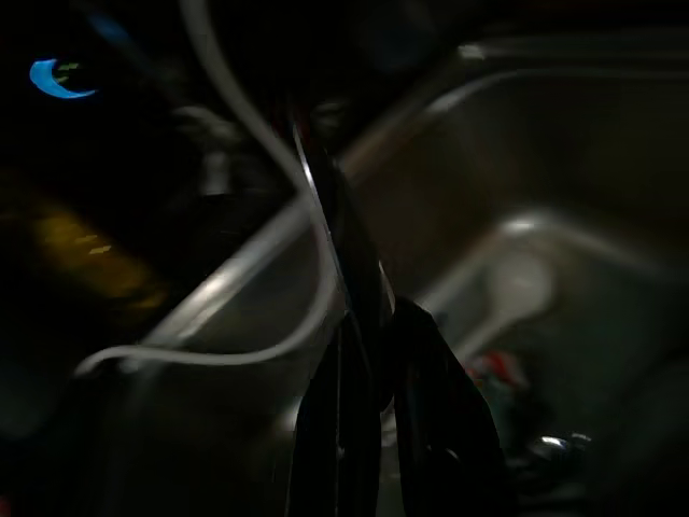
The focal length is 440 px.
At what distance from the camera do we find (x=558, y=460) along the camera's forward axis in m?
0.332

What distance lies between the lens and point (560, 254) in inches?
16.47

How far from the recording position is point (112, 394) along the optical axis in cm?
44.2

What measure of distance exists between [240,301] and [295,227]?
0.322 feet

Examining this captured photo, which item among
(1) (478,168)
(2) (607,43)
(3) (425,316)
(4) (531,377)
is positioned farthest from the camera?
(1) (478,168)

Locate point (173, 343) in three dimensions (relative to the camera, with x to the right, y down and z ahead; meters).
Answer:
(-0.178, 0.098, 0.458)

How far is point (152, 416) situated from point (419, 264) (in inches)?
12.60

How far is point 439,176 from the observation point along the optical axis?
0.456 metres

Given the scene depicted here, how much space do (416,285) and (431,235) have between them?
62 mm

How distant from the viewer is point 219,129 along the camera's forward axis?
41.7 cm

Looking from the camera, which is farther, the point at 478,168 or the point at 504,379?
the point at 478,168

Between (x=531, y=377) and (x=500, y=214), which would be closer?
(x=531, y=377)

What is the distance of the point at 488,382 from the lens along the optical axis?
14.66 inches

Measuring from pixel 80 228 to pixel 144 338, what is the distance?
0.135 metres

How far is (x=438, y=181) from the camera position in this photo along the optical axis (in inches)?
18.05

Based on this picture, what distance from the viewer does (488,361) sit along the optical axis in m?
0.387

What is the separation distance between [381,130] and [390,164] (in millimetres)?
35

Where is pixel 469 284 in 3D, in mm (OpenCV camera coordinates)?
(140, 38, 474)

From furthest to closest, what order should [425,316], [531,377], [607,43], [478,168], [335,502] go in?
[478,168] > [531,377] > [607,43] > [425,316] > [335,502]

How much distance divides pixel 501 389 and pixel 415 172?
22.5 cm

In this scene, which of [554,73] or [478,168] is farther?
[478,168]

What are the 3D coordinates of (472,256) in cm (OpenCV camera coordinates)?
(14.5, 0.7, 48.6)

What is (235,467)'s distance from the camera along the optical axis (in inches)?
18.46
